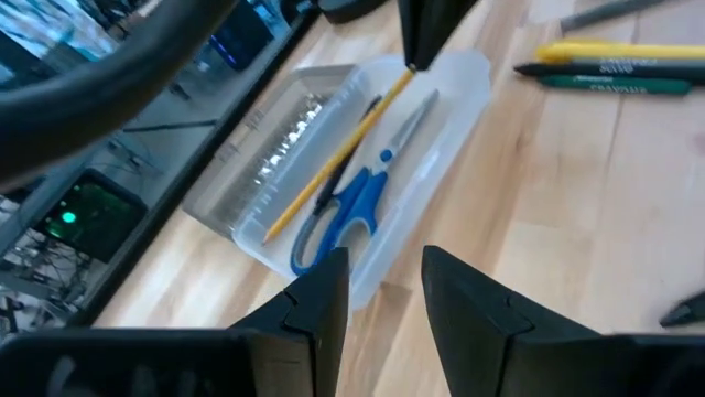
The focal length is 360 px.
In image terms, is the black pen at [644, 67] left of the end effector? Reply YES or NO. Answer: NO
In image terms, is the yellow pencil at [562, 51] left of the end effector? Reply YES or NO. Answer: NO
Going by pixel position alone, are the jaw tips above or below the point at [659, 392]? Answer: above
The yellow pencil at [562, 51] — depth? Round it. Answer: 27 cm
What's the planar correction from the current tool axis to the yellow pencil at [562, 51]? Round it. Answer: right by 14 cm and up by 7 cm
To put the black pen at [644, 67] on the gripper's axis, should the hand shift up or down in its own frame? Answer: up
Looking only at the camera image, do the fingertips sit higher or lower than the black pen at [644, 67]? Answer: lower
